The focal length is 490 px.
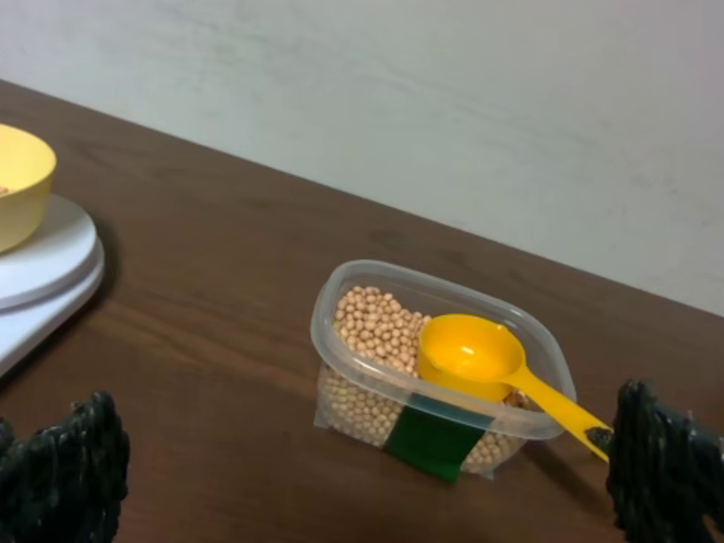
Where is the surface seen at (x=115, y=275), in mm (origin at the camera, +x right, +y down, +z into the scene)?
(-184, 3, 364)

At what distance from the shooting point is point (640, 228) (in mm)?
613

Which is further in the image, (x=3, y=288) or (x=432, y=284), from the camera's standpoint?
(x=432, y=284)

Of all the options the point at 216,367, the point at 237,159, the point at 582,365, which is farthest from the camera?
the point at 237,159

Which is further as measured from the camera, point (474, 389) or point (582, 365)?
point (582, 365)

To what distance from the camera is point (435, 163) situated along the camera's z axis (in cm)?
59.1

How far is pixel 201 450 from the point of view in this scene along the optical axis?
266 millimetres

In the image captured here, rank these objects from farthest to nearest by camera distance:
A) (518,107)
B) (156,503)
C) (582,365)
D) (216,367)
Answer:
(518,107) → (582,365) → (216,367) → (156,503)

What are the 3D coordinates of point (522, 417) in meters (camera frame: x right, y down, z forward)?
(0.084, 0.076, 0.256)

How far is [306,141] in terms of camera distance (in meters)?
0.589

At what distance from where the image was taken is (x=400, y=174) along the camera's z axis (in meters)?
0.601

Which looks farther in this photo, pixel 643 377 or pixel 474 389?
pixel 643 377

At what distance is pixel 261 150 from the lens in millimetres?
600

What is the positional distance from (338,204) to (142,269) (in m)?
0.257

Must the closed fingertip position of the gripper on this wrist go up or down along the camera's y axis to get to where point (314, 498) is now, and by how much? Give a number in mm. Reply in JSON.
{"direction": "down", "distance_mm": 87}

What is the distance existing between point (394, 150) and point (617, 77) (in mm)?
255

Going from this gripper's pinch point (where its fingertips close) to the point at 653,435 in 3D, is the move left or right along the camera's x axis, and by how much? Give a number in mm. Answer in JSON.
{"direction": "right", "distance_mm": 48}

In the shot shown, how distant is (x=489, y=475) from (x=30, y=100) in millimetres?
639

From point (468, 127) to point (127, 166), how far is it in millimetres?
378

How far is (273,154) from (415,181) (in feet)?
0.583

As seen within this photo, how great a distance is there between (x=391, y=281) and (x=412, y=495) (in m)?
0.136

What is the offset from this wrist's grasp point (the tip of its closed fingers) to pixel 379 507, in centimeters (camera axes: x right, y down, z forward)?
(1.0, 9.5, 17.2)

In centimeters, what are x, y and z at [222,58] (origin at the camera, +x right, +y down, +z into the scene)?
(-15.8, -24.2, 55.0)

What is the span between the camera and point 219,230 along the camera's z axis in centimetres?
45.7

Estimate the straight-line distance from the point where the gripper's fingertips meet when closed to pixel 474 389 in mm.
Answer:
197

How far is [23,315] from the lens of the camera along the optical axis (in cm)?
27.3

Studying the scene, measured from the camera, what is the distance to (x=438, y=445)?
28.0cm
